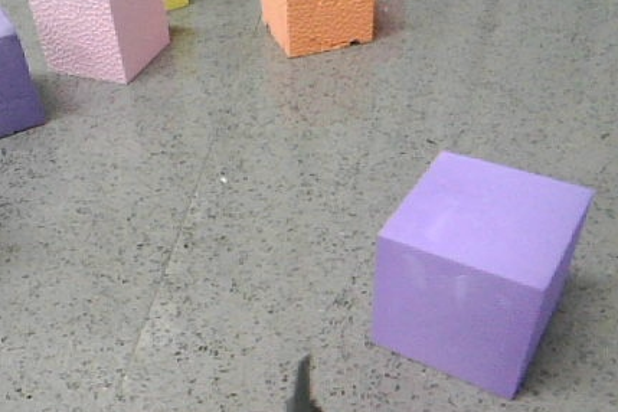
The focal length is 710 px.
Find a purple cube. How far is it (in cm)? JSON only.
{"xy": [478, 244], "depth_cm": 24.5}
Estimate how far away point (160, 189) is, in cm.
37.7
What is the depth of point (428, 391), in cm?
27.5
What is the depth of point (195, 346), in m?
0.297
